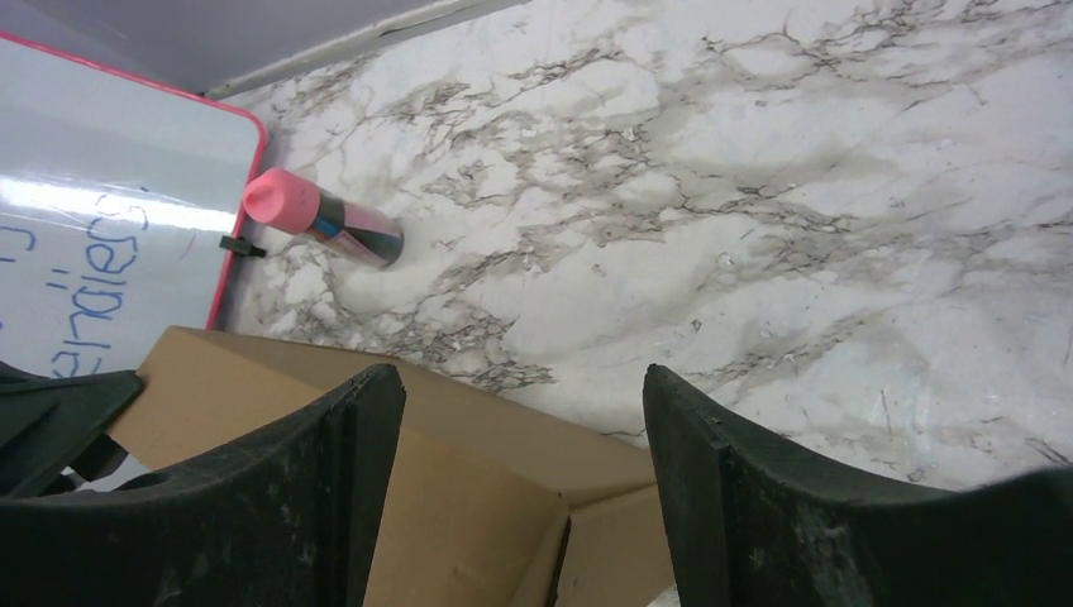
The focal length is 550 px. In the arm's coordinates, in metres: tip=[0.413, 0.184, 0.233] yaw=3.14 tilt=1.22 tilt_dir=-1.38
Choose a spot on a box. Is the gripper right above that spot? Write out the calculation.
Box: at (523, 521)
Going straight down, the gripper lands at: (705, 430)
Gap right in the picture ≈ -0.012 m
Gap up in the picture ≈ -0.039 m
Picture right, in the arm's axes = (cos(yaw), sin(yaw)) = (cos(3.14), sin(3.14)) = (-1.000, 0.002)
Picture up, in the arm's axes = (-sin(yaw), cos(yaw)) = (-0.002, -1.000)
Move = gap right × picture right + gap up × picture up = -0.012 × (-1.000, 0.002) + (-0.039) × (-0.002, -1.000) = (0.012, 0.039) m
Target = tip + move = (0.413, 0.184) + (0.012, 0.039) = (0.425, 0.223) m
Distance to move = √(0.012² + 0.039²) = 0.041 m
Lined up (within 0.02 m)? 0.041 ≥ 0.02, so no
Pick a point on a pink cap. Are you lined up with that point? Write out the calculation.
Pink cap: at (281, 196)
Going straight down, the gripper lands at: (705, 430)
Gap right in the picture ≈ -0.241 m
Gap up in the picture ≈ 0.160 m
Picture right, in the arm's axes = (cos(yaw), sin(yaw)) = (cos(3.14), sin(3.14)) = (-1.000, 0.002)
Picture up, in the arm's axes = (-sin(yaw), cos(yaw)) = (-0.002, -1.000)
Move = gap right × picture right + gap up × picture up = -0.241 × (-1.000, 0.002) + 0.160 × (-0.002, -1.000) = (0.241, -0.160) m
Target = tip + move = (0.413, 0.184) + (0.241, -0.160) = (0.654, 0.024) m
Distance to move = √(0.241² + (-0.160)²) = 0.289 m
Lined up (within 0.02 m)? 0.289 ≥ 0.02, so no
